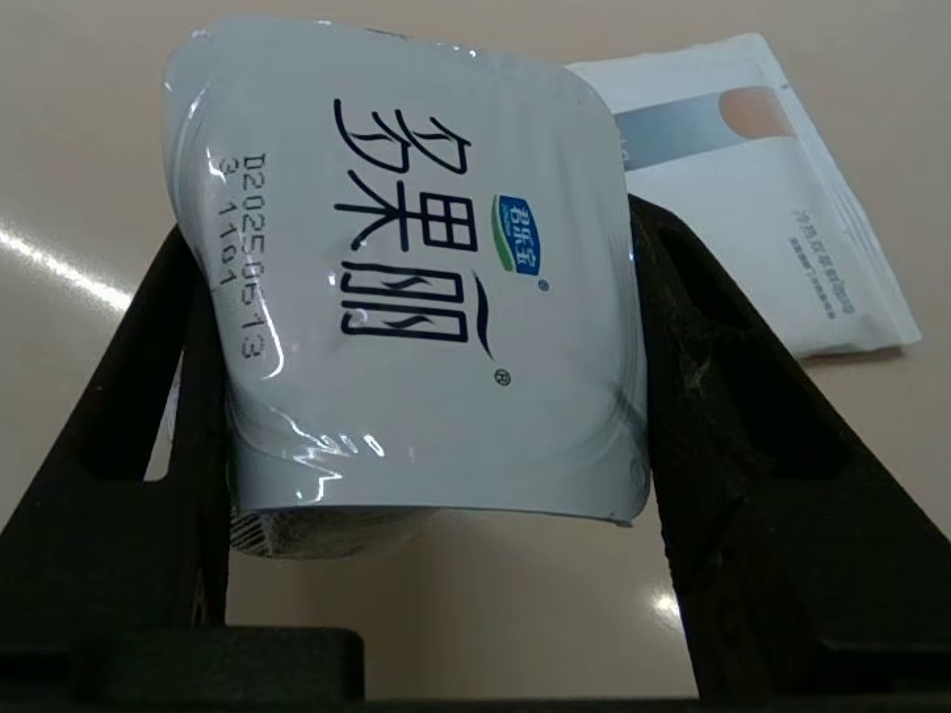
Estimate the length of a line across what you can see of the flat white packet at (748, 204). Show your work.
True size ≈ 9.5 cm
Opposite edges: (661, 52), (835, 353)
Size in pixels = √((835 - 661)² + (353 - 52)²) = 348 px
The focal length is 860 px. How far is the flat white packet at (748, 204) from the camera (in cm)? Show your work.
Distance = focal length · true size / size in pixels = 860 · 9.5 / 348 = 23.5 cm
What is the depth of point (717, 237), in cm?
21.6
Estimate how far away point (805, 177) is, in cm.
22.7
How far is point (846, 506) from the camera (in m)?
0.081
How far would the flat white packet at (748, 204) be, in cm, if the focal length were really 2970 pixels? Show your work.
Distance = focal length · true size / size in pixels = 2970 · 9.5 / 348 = 81.1 cm
